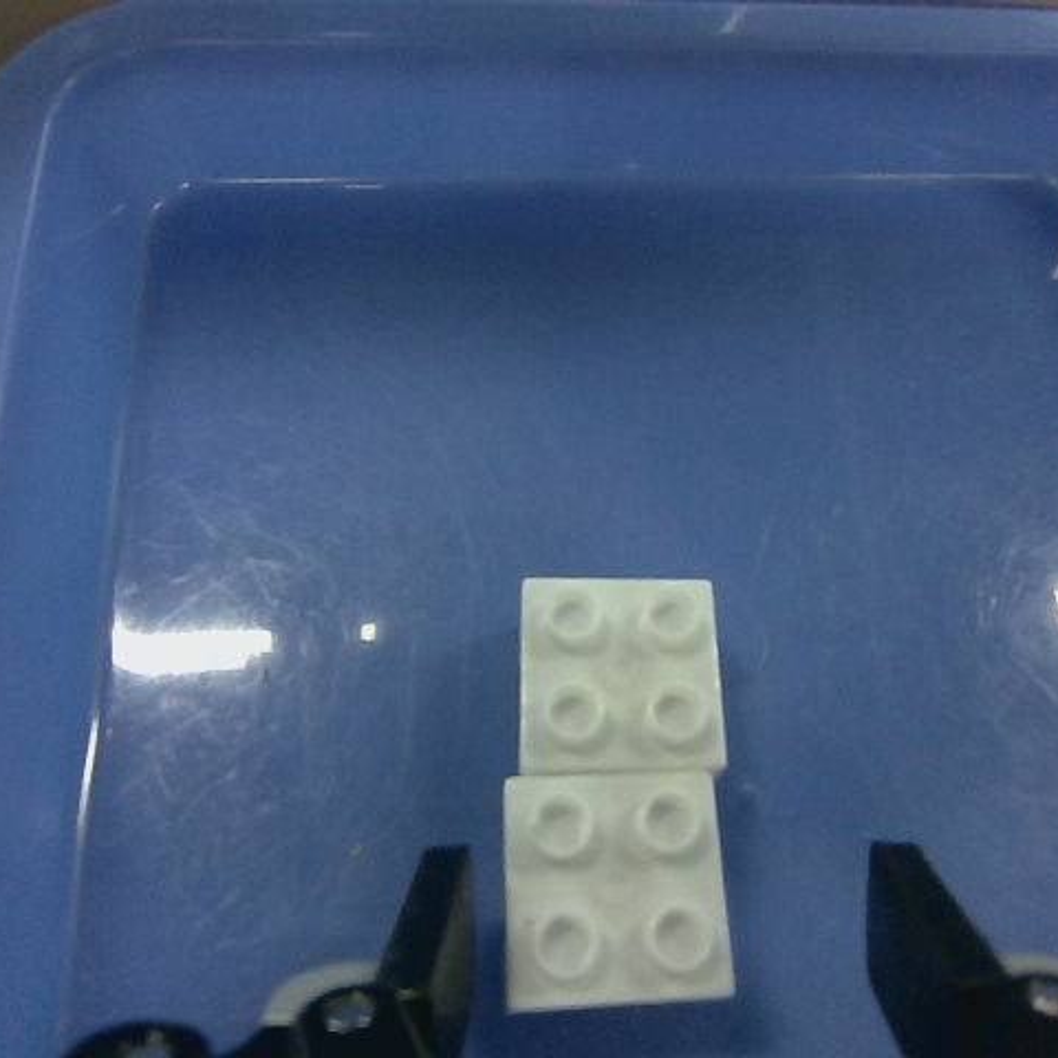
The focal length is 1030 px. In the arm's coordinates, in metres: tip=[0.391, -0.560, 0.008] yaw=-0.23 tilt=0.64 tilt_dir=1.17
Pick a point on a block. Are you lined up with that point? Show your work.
Block: at (616, 891)
Spot straight below the gripper: (668, 898)
Gap right in the image ≈ -0.010 m
Gap up in the image ≈ -0.001 m
Image right, in the arm's axes = (cos(yaw), sin(yaw)) = (cos(-0.23), sin(-0.23)) = (0.974, -0.228)
Image up, in the arm's axes = (-sin(yaw), cos(yaw)) = (0.228, 0.974)
Move = gap right × image right + gap up × image up = -0.010 × (0.974, -0.228) + (-0.001) × (0.228, 0.974) = (-0.010, 0.001) m
Target = tip + move = (0.391, -0.560) + (-0.010, 0.001) = (0.381, -0.559) m
Length of the move = √((-0.010)² + 0.001²) = 0.010 m
Lined up (within 0.02 m)? 0.010 < 0.02, so yes
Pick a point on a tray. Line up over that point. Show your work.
Tray: at (347, 320)
Spot straight below the gripper: (668, 898)
Gap right in the image ≈ -0.061 m
Gap up in the image ≈ 0.115 m
Image right, in the arm's axes = (cos(yaw), sin(yaw)) = (cos(-0.23), sin(-0.23)) = (0.974, -0.228)
Image up, in the arm's axes = (-sin(yaw), cos(yaw)) = (0.228, 0.974)
Move = gap right × image right + gap up × image up = -0.061 × (0.974, -0.228) + 0.115 × (0.228, 0.974) = (-0.033, 0.126) m
Target = tip + move = (0.391, -0.560) + (-0.033, 0.126) = (0.358, -0.434) m
Length of the move = √((-0.033)² + 0.126²) = 0.130 m
Already lined up (within 0.02 m)? 0.130 ≥ 0.02, so no
